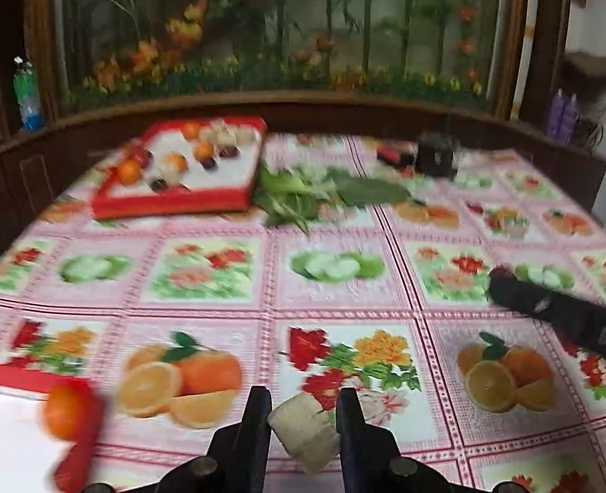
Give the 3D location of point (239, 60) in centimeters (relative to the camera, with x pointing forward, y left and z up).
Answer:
(119.5, 22.7, 69.2)

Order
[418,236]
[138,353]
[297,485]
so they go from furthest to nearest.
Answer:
[418,236] > [138,353] > [297,485]

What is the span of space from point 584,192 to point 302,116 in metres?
1.31

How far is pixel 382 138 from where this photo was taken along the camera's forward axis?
4.194 ft

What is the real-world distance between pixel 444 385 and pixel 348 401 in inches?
6.05

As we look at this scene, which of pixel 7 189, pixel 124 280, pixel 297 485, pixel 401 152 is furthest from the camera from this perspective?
pixel 7 189

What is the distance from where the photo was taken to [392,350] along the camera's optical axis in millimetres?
251

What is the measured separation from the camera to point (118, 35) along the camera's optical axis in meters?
1.05

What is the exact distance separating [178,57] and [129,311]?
118.0cm

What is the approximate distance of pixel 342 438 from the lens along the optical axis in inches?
3.69

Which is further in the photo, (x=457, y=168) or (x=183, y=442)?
(x=457, y=168)

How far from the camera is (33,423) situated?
167mm

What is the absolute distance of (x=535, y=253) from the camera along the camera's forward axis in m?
0.38

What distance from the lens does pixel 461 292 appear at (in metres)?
0.31

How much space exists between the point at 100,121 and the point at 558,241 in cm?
139.6

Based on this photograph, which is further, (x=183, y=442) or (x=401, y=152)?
(x=401, y=152)

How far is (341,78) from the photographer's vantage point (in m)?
1.25

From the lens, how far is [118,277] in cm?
30.9

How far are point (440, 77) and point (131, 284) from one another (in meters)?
1.40

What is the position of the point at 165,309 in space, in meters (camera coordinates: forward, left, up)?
(0.278, 0.113, -0.049)

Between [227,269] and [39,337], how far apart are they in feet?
0.60

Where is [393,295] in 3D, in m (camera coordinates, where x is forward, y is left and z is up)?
(0.302, -0.078, -0.041)

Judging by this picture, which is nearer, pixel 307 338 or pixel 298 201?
pixel 307 338
